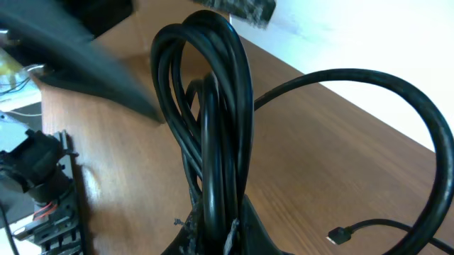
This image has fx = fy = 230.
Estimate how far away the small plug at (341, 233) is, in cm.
43.9
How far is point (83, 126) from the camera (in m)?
0.640
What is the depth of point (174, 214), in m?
0.447
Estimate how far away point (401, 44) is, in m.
0.523
